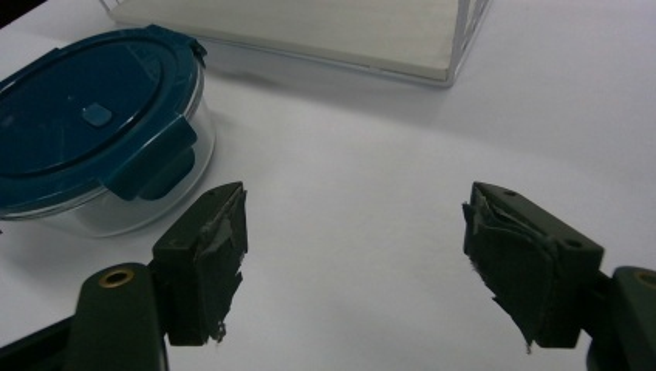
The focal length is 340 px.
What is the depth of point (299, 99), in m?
0.265
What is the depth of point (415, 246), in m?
0.183
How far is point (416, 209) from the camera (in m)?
0.196
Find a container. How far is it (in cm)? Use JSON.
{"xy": [107, 127], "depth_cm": 17.2}
